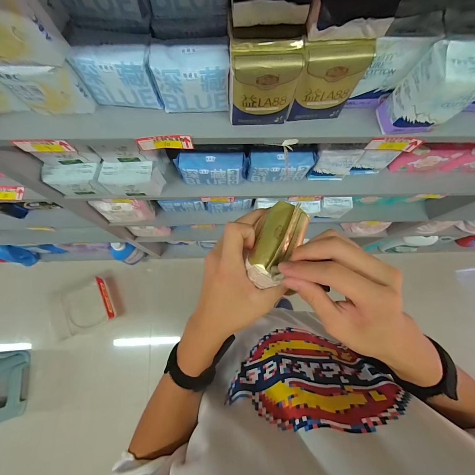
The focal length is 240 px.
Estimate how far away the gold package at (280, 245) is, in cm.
27.0
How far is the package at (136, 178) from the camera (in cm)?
58.9
